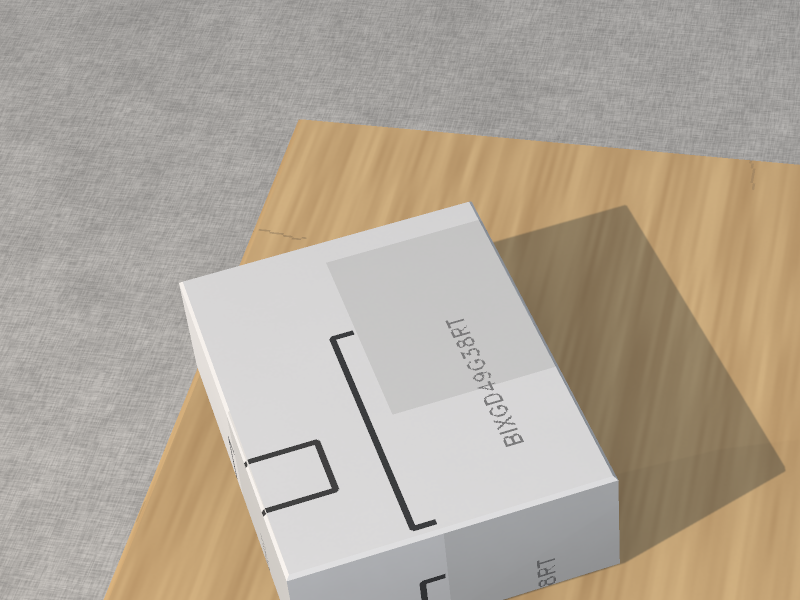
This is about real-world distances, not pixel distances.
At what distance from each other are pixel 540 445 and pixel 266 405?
0.194 feet

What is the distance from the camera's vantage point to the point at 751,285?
1.676ft

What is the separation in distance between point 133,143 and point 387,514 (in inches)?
61.79

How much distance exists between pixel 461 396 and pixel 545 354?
2.1 cm

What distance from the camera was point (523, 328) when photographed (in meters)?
0.467

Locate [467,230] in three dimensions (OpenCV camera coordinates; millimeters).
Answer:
(15, -16, 490)

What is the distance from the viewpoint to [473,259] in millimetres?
484

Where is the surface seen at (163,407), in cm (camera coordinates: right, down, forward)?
(-19.0, 8.6, 173.7)

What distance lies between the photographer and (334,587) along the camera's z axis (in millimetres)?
431

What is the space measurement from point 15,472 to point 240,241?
30.0cm

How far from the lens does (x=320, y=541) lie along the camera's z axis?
0.430 metres

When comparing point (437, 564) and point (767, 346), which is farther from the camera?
point (767, 346)

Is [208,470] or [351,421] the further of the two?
[208,470]

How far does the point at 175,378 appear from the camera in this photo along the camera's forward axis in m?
1.759

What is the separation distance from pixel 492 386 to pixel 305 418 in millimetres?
40

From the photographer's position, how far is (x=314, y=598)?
43.1 centimetres

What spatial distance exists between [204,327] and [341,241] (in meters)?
0.039

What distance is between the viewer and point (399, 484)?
439mm

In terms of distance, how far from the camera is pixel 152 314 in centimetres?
181.3

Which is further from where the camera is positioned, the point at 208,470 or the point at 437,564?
the point at 208,470

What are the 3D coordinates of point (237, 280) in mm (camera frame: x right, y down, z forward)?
(-36, -4, 485)
